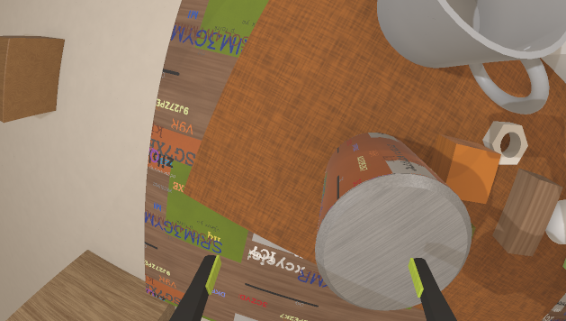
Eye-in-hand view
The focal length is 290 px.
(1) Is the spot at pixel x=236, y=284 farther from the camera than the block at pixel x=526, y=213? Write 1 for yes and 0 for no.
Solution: 1
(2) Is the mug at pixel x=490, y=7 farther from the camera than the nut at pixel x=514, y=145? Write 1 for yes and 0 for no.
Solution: 0
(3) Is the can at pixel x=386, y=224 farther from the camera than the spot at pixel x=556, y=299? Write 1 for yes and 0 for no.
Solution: 0
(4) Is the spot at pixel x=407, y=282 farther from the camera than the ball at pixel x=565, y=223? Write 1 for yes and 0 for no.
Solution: 0
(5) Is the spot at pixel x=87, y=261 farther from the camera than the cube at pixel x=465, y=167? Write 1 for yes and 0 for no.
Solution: 1
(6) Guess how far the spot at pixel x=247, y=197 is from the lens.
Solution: The distance between the lens and the spot at pixel x=247, y=197 is 0.240 m.
